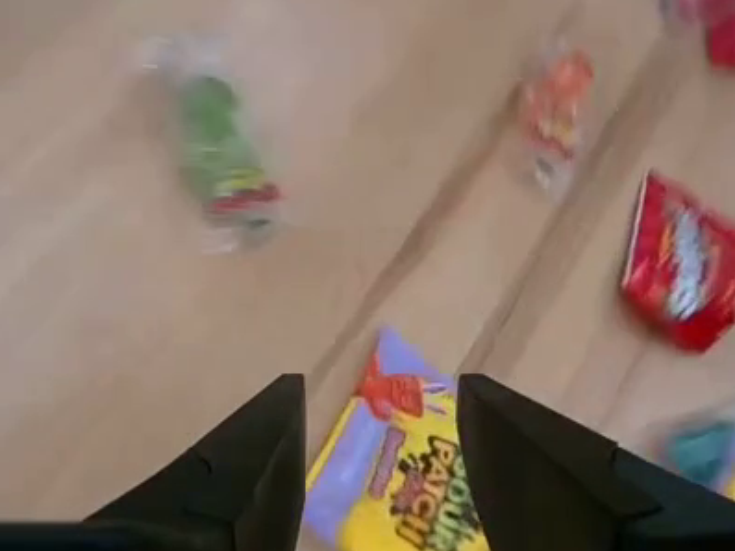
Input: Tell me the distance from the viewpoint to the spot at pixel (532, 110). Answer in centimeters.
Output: around 27.3 centimeters
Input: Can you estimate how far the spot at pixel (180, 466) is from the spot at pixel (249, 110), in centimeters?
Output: around 17.5 centimeters
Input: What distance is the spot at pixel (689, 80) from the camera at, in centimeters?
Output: around 32.7 centimeters
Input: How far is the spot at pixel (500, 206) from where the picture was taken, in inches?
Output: around 10.2 inches
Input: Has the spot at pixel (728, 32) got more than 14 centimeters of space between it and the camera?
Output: yep
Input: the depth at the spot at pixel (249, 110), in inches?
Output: around 8.7 inches
